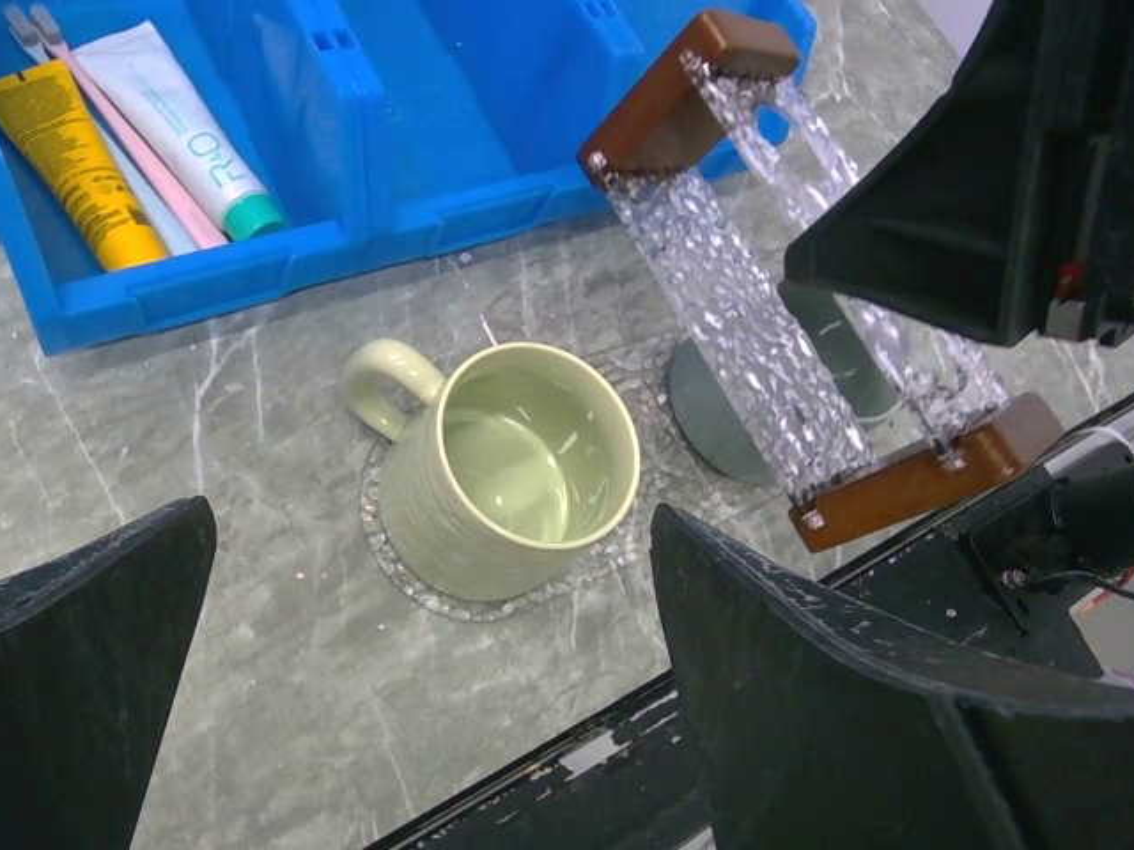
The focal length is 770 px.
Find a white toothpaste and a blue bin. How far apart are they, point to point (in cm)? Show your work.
White toothpaste: pixel (132, 62), depth ≈ 41.2 cm
Blue bin: pixel (408, 110), depth ≈ 47.8 cm
Offset across the image ≈ 14.6 cm
Depth offset = 47.8 − 41.2 = 6.6 cm
Straight-line distance = √(offset across the image² + depth offset²) = √(14.6² + 6.6²) = 16.0 cm
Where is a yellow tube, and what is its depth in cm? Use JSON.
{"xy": [38, 105], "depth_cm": 38.2}
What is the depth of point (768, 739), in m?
0.09
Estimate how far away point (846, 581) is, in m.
0.46
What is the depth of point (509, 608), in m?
0.38
